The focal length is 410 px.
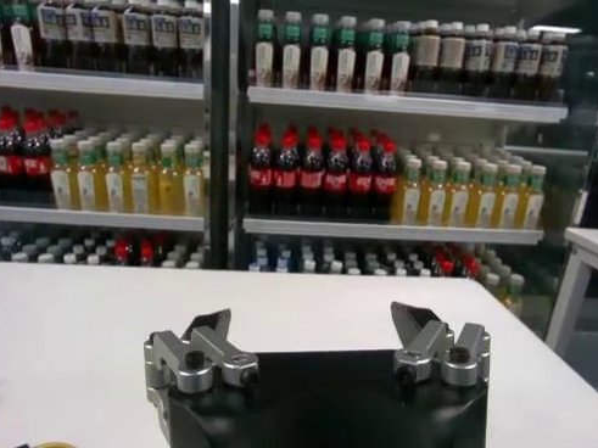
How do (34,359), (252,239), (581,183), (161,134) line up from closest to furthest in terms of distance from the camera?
(34,359)
(581,183)
(161,134)
(252,239)

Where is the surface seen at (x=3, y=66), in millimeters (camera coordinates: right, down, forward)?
(-762, -406, 1046)

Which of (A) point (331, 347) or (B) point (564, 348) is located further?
(B) point (564, 348)

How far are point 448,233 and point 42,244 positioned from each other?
1.24 meters

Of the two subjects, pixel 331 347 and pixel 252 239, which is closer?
pixel 331 347

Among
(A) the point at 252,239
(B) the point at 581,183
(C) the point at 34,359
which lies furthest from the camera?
(A) the point at 252,239

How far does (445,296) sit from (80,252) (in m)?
1.06

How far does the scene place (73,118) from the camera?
126.1 centimetres

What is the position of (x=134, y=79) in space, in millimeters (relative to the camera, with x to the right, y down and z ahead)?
(-417, -366, 1031)

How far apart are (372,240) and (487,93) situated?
22.85 inches

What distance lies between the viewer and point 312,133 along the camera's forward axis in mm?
1225

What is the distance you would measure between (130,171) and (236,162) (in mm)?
320

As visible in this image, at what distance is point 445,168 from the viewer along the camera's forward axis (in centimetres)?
112.0

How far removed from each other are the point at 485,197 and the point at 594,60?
1.405 ft

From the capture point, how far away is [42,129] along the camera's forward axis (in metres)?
1.10

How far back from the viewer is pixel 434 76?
109.4 centimetres

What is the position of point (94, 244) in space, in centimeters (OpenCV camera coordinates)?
(-65.0, 6.4, 128.6)

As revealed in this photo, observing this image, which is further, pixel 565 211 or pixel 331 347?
pixel 565 211

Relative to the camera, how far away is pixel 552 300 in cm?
113.6

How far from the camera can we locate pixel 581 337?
1905 millimetres

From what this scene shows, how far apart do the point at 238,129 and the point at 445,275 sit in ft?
2.39

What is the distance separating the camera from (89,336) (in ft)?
1.54

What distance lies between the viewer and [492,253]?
1.36 m
